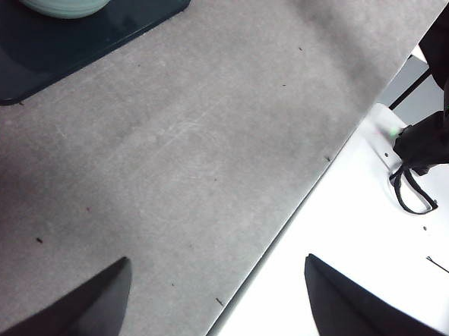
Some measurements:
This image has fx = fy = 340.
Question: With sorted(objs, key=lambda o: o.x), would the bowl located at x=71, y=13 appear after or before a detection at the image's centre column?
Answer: Before

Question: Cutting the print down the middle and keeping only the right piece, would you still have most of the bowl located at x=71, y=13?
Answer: No

